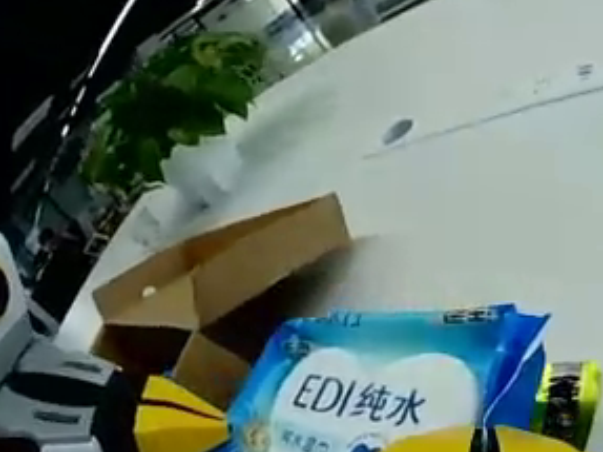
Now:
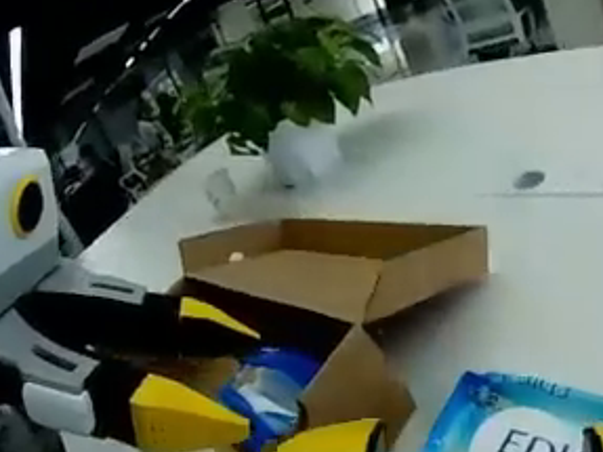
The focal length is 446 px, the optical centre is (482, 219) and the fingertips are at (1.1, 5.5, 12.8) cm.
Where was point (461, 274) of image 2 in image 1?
[316, 247]
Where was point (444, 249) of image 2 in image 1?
[281, 227]
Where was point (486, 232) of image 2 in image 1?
[336, 199]
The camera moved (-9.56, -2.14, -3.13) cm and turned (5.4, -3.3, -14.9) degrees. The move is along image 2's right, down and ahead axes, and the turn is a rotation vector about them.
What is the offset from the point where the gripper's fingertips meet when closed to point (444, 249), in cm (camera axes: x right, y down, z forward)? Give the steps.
Match in image 1: (281, 227)
Lens distortion: too large to triangulate
Depth ≈ 32.0 cm
Right of the camera = (x - centre x) · depth / focal length = (444 - 482) · 32.0 / 446 = -2.7 cm
Down from the camera = (y - centre y) · depth / focal length = (249 - 219) · 32.0 / 446 = 2.2 cm
Offset = (right, down, depth) - fingertips = (-2.7, 2.2, 32.0) - (1.1, 5.5, 12.8) = (-3.8, -3.3, 19.2) cm
Between the fingers? no
